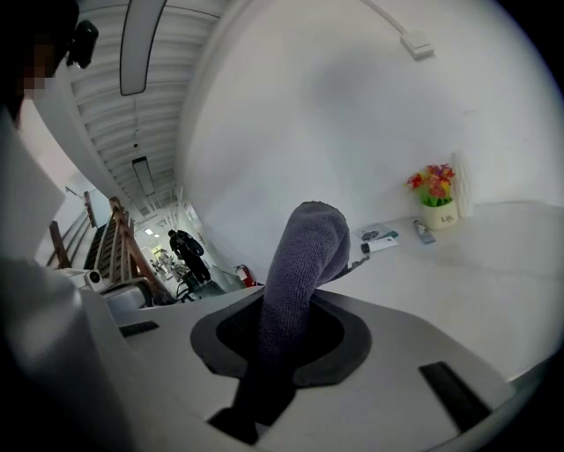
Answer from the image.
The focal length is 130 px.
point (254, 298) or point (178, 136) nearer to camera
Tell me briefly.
Point (254, 298), I think.
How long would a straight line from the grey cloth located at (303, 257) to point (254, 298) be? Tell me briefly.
Around 43 mm, point to point.
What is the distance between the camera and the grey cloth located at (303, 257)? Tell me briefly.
83 mm.
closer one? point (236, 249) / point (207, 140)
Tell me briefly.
Point (207, 140).
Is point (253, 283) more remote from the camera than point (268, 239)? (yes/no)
Yes
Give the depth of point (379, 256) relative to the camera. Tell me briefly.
Maybe 360 mm.
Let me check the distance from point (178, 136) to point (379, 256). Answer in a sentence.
They're about 2509 mm apart.
